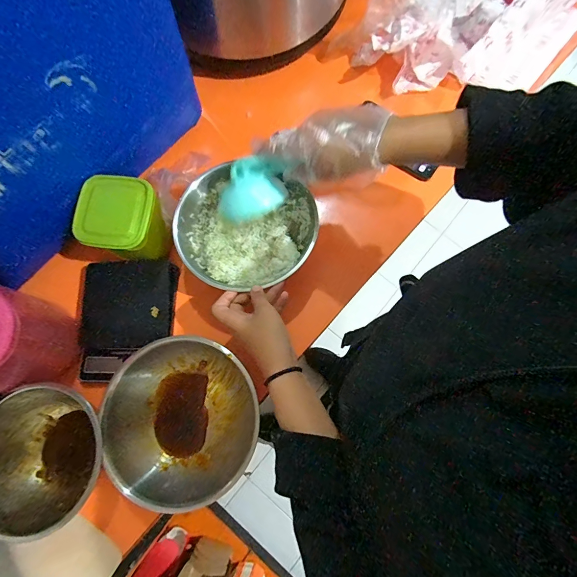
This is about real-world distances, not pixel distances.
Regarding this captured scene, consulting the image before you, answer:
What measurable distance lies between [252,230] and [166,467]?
0.35 m

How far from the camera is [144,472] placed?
1.387 feet

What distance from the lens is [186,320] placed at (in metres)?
0.51

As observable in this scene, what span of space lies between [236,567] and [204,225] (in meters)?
1.02

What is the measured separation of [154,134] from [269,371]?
421mm

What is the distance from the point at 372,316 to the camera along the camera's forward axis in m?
1.36

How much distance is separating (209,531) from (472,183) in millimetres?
1191

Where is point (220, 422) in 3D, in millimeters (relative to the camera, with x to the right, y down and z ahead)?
(-96, 189, 475)

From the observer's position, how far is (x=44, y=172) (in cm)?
40.3

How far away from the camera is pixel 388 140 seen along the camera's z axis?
1.099 ft

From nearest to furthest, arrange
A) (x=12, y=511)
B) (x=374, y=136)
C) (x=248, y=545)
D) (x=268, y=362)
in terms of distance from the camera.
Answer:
(x=374, y=136) → (x=268, y=362) → (x=12, y=511) → (x=248, y=545)

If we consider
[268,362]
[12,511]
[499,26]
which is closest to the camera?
[268,362]

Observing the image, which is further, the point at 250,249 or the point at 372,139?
the point at 250,249

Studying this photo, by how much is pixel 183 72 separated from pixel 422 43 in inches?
15.10

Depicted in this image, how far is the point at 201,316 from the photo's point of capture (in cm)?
50.9

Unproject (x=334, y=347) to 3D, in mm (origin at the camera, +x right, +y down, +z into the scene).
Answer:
(180, 227, 1311)

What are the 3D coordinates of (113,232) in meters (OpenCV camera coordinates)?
(-0.228, -0.073, 0.440)

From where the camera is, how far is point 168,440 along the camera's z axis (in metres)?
0.47

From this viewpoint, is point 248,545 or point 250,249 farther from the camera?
point 248,545

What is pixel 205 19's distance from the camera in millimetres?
534

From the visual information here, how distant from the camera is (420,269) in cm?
139.5

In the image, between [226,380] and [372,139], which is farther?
[226,380]

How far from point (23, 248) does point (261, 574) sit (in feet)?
3.67
